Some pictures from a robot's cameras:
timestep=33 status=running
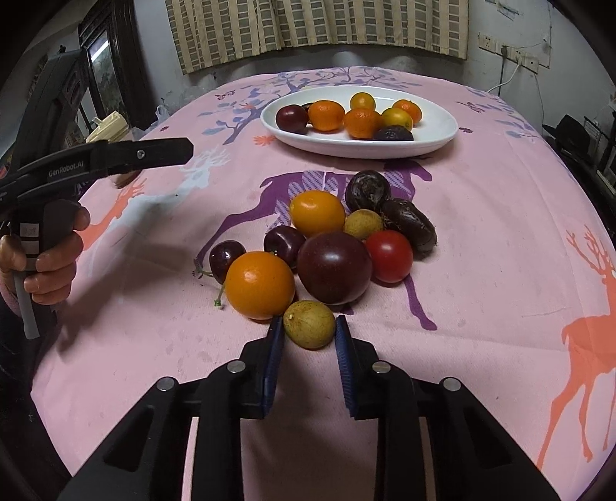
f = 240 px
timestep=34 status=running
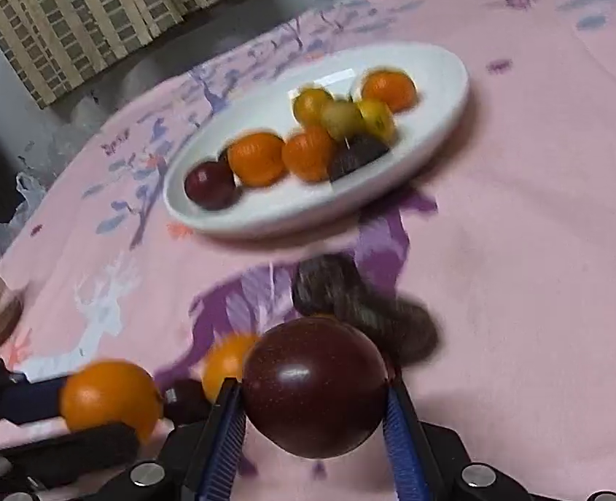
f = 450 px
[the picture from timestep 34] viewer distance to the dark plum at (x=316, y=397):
105 mm
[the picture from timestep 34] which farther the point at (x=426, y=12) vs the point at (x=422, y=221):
the point at (x=426, y=12)
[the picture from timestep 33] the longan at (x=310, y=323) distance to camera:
111 mm
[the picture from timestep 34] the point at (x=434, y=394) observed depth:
170 mm
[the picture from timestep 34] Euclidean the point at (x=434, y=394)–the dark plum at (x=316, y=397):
84 mm
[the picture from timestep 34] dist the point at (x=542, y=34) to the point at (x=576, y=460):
373 mm
